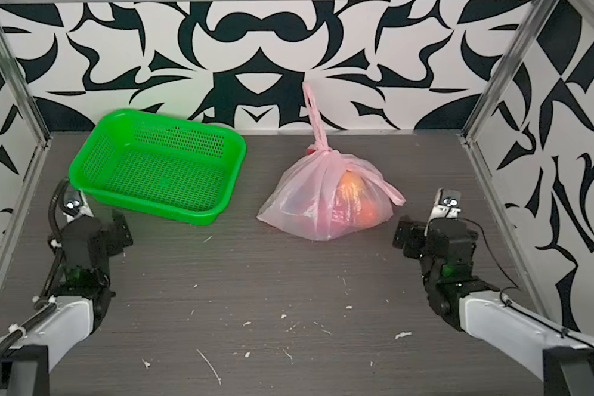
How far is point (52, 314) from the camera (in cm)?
57.3
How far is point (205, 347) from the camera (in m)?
0.87
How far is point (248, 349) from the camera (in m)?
0.87
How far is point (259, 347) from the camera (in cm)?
87.1
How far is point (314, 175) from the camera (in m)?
1.01
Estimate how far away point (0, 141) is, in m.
1.08
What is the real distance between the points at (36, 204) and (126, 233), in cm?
39.5
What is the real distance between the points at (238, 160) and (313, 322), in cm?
39.5
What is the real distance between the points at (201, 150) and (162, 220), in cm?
21.7
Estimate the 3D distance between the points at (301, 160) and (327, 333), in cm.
38.5
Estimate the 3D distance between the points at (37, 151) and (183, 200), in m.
0.50
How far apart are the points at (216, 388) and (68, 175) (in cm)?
55.9
